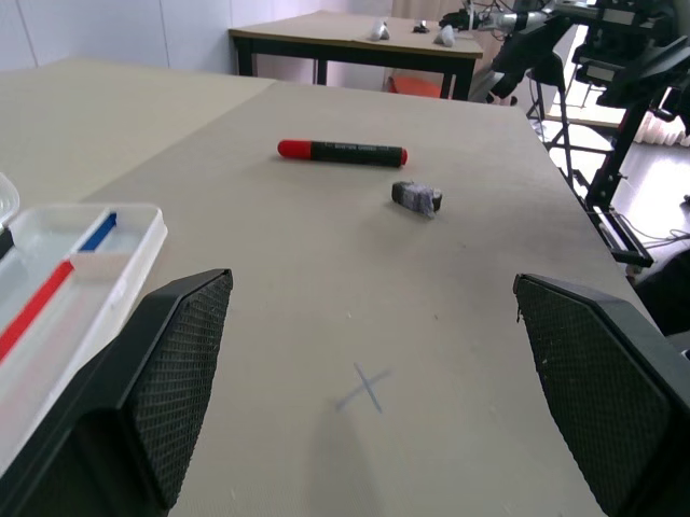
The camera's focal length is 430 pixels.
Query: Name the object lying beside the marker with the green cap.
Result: The cap is red, not green; a small dark and greyish block lies near it.
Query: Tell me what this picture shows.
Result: A gripper's two black fingers reach over a tabletop with a marker, a small dark and greyish block and an open white box, with another table and some black equipment in the background.
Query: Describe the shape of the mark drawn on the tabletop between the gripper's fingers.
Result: It is a cross, like the letter X.
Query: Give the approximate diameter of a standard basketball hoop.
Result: About 46 cm (18 inches)
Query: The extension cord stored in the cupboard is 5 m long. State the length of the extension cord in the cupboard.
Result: 5 m
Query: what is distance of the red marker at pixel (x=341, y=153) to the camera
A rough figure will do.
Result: 16 inches
